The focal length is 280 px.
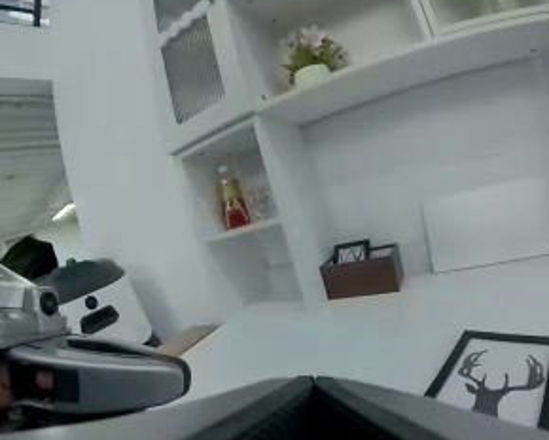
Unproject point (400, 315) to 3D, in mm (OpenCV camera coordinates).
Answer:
(257, 198, 532)

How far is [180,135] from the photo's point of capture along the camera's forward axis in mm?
758

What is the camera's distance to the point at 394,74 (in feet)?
1.881

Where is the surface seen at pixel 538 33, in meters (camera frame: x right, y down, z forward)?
(0.506, -0.392, 0.373)

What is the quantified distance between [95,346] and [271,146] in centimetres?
57.4

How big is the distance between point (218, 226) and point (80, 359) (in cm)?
73.3

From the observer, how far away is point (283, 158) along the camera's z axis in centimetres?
71.3

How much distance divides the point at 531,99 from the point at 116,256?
6.173ft

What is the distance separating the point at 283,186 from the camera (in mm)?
681

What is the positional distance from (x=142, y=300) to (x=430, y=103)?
5.093 ft

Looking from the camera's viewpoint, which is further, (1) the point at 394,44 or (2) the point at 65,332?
(1) the point at 394,44

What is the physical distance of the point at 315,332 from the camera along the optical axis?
59.2cm

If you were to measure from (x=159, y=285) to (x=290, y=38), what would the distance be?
1.180 metres

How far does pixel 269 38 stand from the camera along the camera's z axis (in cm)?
78.1

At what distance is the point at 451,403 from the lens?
256mm

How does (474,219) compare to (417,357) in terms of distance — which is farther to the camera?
(474,219)

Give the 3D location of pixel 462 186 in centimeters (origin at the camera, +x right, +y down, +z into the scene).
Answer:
(48.9, -9.5, 65.0)

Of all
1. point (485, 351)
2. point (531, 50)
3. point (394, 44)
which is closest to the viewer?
point (485, 351)

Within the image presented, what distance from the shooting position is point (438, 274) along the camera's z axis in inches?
26.56

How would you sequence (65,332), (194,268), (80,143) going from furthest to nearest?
(80,143)
(194,268)
(65,332)

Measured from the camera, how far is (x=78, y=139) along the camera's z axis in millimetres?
1557

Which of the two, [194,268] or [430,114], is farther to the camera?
[194,268]

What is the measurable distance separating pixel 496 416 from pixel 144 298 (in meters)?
1.555
